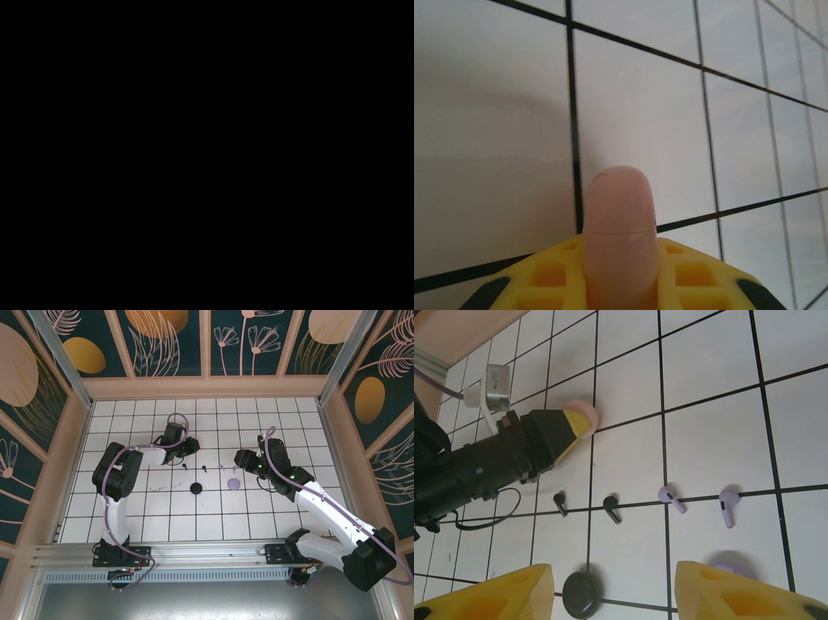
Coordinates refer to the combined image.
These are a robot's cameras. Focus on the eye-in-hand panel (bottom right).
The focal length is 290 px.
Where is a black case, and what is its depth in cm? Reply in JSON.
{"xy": [581, 594], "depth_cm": 30.5}
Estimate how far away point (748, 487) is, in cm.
24.9
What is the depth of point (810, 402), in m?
0.236
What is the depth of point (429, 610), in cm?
6.3
